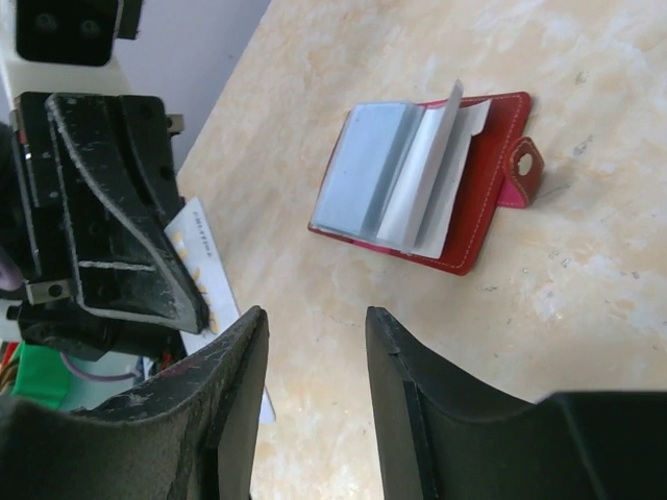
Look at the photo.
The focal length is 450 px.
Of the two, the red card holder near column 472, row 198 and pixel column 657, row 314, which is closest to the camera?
pixel column 657, row 314
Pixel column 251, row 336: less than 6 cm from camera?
no
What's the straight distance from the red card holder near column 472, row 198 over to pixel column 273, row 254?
20.2 cm
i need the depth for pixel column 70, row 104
19.5 cm
